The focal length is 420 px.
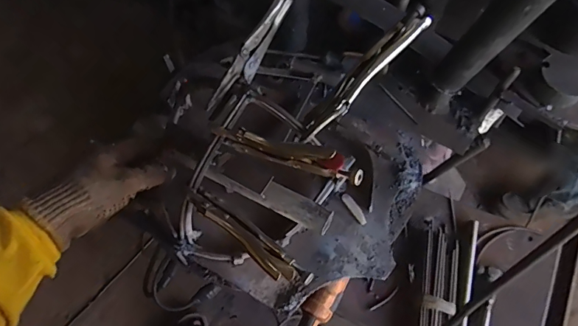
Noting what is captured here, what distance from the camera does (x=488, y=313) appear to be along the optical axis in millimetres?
762

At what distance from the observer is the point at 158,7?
1.721 meters

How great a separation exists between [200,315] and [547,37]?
3.647 feet

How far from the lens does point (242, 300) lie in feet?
4.292

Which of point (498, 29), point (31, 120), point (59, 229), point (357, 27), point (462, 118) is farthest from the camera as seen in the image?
point (31, 120)

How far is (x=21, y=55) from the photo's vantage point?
1.775 metres

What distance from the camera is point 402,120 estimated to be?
637mm

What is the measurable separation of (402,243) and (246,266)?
1.451 ft

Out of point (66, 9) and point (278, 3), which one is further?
point (66, 9)

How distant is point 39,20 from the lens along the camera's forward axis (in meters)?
1.832

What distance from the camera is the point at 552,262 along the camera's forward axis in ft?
2.694

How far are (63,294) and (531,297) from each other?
127.0 cm

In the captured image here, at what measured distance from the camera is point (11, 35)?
5.968 ft

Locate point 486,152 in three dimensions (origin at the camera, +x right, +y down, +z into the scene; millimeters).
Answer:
(721, -39, 1512)

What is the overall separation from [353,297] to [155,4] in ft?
4.767

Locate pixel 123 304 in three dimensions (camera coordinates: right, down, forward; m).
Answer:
(-0.513, 0.437, 1.310)

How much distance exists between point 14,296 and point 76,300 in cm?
108.2

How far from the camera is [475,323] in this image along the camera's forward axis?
0.762 m

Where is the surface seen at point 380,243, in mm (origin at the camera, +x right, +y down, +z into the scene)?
(116, 103, 531)

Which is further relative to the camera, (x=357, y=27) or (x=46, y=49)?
(x=46, y=49)

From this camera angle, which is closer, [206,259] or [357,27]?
[206,259]

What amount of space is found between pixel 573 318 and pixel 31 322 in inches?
65.59

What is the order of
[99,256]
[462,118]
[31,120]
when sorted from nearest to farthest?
1. [462,118]
2. [99,256]
3. [31,120]
